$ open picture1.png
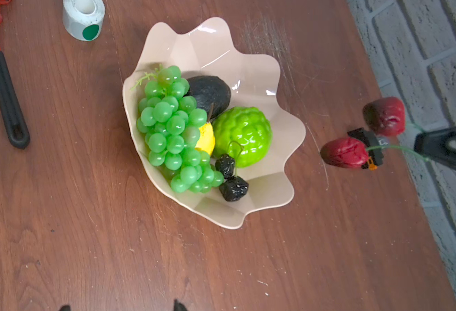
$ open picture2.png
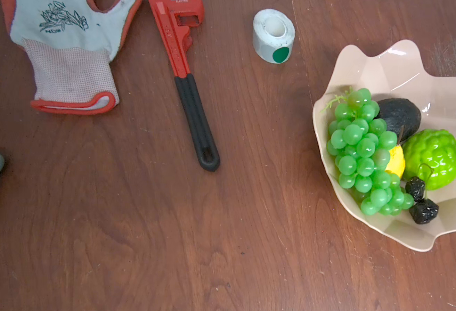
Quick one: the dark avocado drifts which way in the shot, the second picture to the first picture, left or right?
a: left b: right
a

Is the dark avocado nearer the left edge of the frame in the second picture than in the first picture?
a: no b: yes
a

